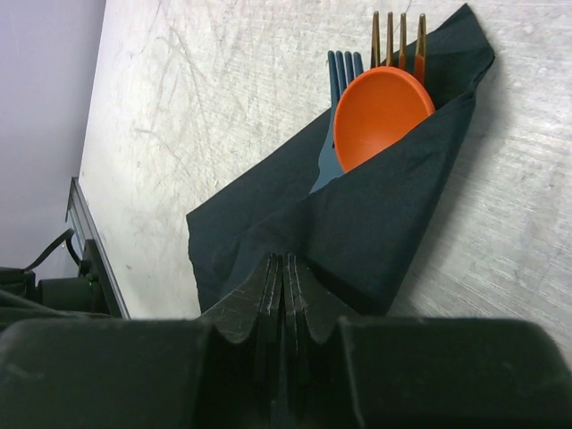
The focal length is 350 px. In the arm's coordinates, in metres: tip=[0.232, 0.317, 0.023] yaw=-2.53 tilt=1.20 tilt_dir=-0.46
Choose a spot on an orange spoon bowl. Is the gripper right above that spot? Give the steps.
Orange spoon bowl: pixel (386, 102)
Spot straight below the gripper: (308, 256)
Gap right in the image ≈ 0.049 m
Gap up in the image ≈ 0.055 m
Image right, in the arm's axes = (cos(yaw), sin(yaw)) = (cos(-2.53), sin(-2.53)) = (-0.819, -0.574)
Image up, in the arm's axes = (-sin(yaw), cos(yaw)) = (0.574, -0.819)
Move = gap right × image right + gap up × image up = 0.049 × (-0.819, -0.574) + 0.055 × (0.574, -0.819) = (-0.009, -0.073) m
New position = tip + move = (0.232, 0.317) + (-0.009, -0.073) = (0.223, 0.244) m
Distance to move = √((-0.009)² + (-0.073)²) = 0.074 m
Lined up (within 0.02 m)? 0.074 ≥ 0.02, so no
